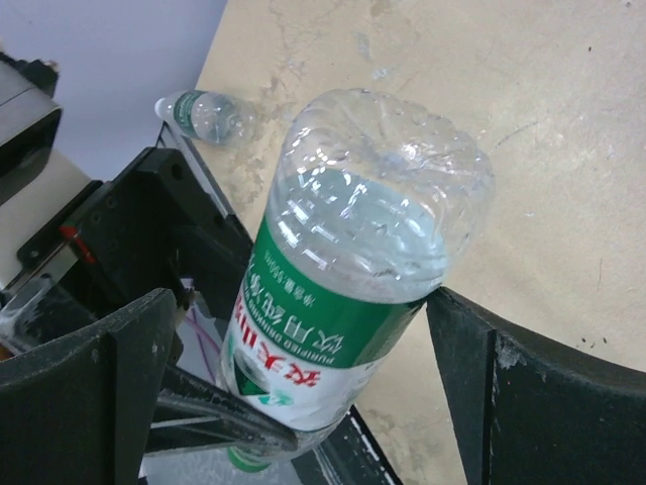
[INFO] which nearer pixel (181, 258) or pixel (121, 361): pixel (121, 361)
[INFO] pixel (156, 443)/pixel (438, 159) closer to camera: pixel (438, 159)
[INFO] lens-to-pixel (212, 413) distance: 170 mm
